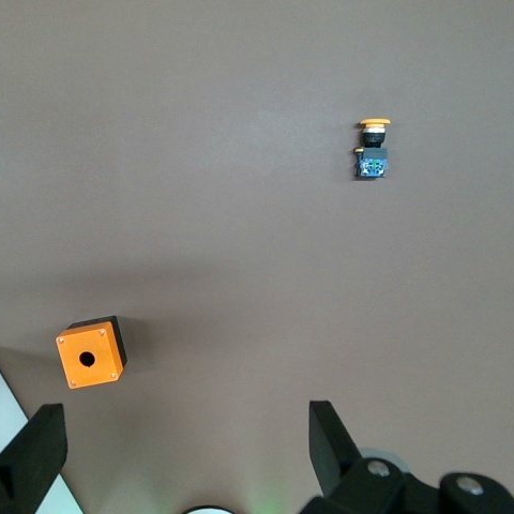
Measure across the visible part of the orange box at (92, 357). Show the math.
Physical size ≈ 8.9 cm
Edges: (84, 321), (99, 383)
Size in pixels = √((99 - 84)² + (383 - 321)²) = 64 px
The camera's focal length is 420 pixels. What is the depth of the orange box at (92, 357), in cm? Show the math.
Distance from the camera = focal length × physical size / size in pixels = 420 × 8.9 / 64 = 58.4 cm
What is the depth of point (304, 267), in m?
0.609
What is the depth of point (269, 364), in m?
0.634
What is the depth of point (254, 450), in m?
0.659
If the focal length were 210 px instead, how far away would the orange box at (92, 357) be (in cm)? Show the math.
Distance from the camera = focal length × physical size / size in pixels = 210 × 8.9 / 64 = 29.2 cm
